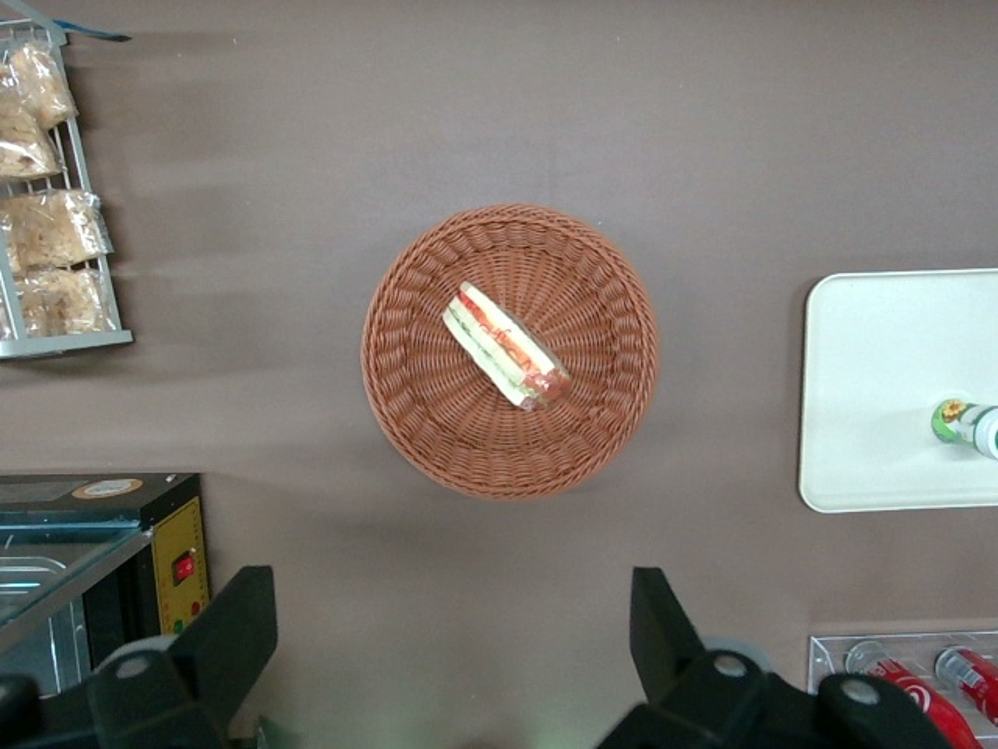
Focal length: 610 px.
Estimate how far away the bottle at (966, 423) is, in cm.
62.5
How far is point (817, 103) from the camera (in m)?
0.589
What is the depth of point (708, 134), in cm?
59.2
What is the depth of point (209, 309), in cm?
61.3
